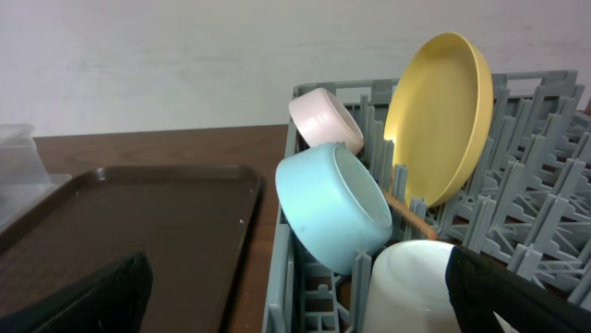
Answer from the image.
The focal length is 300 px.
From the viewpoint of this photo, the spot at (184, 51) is 56 cm away.
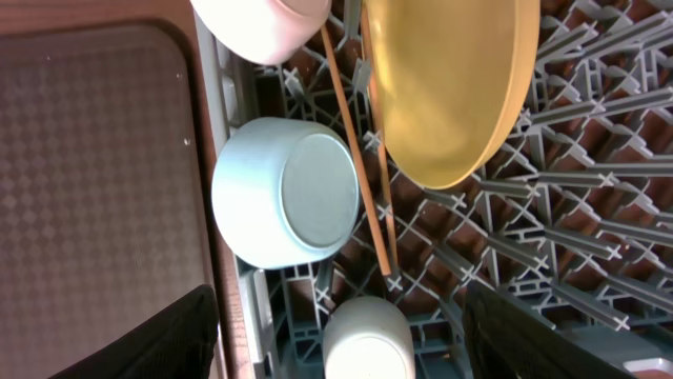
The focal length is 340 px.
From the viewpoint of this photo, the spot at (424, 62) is 25 cm away.
